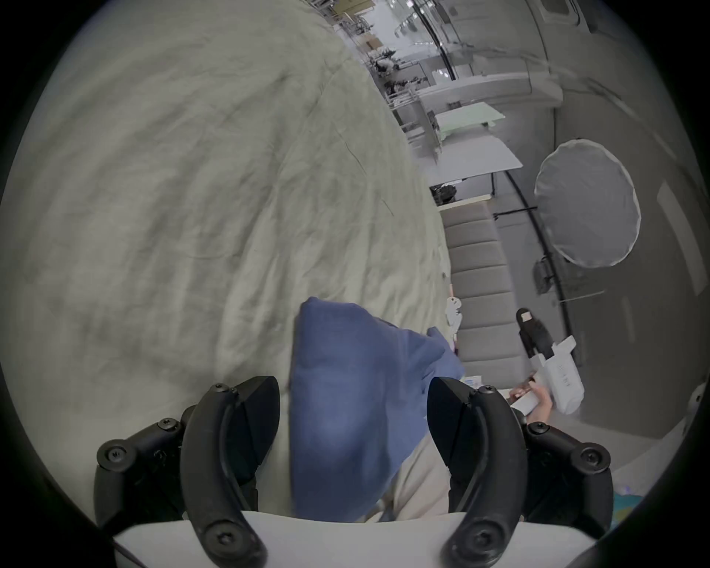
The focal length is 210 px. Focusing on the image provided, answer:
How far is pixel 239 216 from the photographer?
3.70 inches

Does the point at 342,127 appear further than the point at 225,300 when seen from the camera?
Yes

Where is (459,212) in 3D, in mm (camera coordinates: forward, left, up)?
(1209, -672, 470)

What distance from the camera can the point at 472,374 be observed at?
846 millimetres

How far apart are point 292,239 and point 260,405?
96mm

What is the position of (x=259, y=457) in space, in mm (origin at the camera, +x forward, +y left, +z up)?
(69, 44, -80)

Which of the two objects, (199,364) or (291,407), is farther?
(291,407)

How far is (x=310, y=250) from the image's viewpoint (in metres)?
0.140

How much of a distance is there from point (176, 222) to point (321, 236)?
0.101 m

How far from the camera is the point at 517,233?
20.250ft

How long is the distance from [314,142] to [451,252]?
115.4cm

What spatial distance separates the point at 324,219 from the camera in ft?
0.524

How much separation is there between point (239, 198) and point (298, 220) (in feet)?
0.147

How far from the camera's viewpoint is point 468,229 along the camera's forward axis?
1132 millimetres

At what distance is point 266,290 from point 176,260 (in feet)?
0.164

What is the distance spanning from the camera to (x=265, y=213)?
0.358 feet

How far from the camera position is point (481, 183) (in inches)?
292.29

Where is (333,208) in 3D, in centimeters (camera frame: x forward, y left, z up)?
(17.3, 1.9, 6.6)

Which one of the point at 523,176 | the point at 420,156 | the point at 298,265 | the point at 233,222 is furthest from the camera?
the point at 523,176

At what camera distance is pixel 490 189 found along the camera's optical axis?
752.2cm

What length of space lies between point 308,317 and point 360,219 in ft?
0.431

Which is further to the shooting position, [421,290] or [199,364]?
[421,290]

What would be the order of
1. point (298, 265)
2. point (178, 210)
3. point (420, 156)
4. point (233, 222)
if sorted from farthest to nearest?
point (420, 156) → point (298, 265) → point (233, 222) → point (178, 210)
